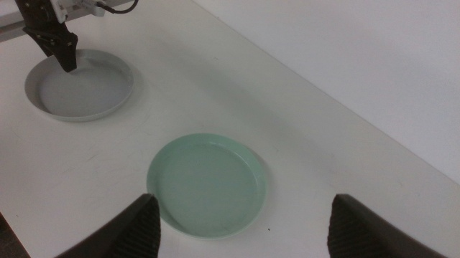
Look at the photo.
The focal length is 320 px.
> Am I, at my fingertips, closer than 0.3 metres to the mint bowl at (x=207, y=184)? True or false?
false
